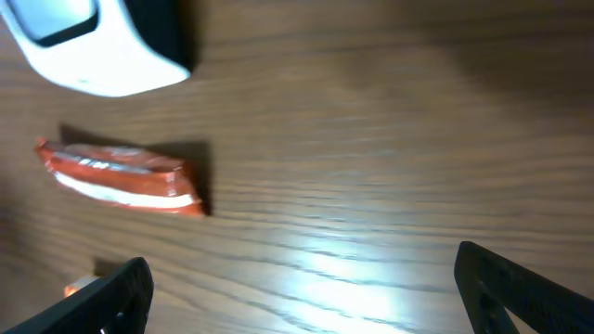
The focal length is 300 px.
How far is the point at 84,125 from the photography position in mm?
267

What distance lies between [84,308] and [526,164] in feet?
0.638

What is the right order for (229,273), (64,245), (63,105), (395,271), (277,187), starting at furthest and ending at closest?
(64,245) > (63,105) > (229,273) > (277,187) > (395,271)

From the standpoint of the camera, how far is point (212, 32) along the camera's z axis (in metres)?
0.211

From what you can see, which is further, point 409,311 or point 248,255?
point 248,255

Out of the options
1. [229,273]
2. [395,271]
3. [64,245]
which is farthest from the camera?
[64,245]

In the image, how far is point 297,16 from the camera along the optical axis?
0.619 feet

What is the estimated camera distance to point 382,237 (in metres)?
0.188

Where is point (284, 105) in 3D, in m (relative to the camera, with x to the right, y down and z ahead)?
(-0.006, -0.040, 0.200)

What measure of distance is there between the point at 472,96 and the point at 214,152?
169 millimetres

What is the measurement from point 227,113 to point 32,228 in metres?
0.270

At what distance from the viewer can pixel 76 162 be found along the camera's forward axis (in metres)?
0.243

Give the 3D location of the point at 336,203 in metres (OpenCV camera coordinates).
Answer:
(0.027, 0.025, 0.196)

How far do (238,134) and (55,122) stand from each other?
0.199 m

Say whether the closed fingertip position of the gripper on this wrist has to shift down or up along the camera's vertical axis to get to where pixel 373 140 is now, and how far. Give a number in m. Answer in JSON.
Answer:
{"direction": "up", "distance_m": 0.050}

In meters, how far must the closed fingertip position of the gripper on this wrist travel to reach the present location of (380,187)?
0.107

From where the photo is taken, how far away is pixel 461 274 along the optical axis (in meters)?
0.092

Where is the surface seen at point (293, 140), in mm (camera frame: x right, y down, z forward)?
(0, -17, 201)

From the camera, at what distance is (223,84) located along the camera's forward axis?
0.213 metres

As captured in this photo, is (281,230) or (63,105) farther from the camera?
(63,105)

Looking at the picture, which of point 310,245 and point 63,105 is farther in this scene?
point 63,105

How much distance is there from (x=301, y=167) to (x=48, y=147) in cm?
22.4

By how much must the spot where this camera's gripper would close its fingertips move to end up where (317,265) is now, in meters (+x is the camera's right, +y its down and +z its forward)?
(0.016, 0.034, 0.112)

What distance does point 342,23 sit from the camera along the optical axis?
18.0 cm

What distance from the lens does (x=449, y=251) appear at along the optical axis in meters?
0.176

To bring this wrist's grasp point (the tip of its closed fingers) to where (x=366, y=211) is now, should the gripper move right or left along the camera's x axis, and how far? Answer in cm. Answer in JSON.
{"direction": "right", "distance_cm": 4.6}

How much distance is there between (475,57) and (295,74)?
4.01 inches
